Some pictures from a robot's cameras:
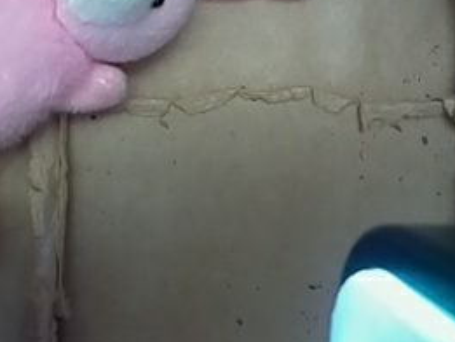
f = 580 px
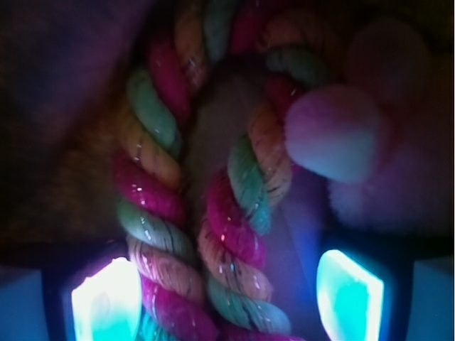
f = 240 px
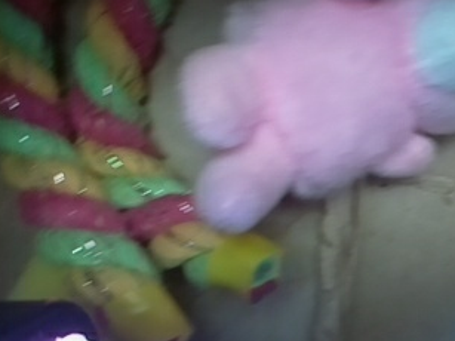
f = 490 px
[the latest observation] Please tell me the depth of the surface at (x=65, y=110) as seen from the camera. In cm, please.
The surface at (x=65, y=110) is at a depth of 12.3 cm.
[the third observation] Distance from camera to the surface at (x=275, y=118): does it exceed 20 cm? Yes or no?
No
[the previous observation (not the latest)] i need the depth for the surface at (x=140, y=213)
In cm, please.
The camera is separated from the surface at (x=140, y=213) by 7.8 cm.
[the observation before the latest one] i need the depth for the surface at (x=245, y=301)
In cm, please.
The surface at (x=245, y=301) sits 7.4 cm from the camera.
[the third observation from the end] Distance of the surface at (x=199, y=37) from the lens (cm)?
The depth of the surface at (x=199, y=37) is 13.9 cm.
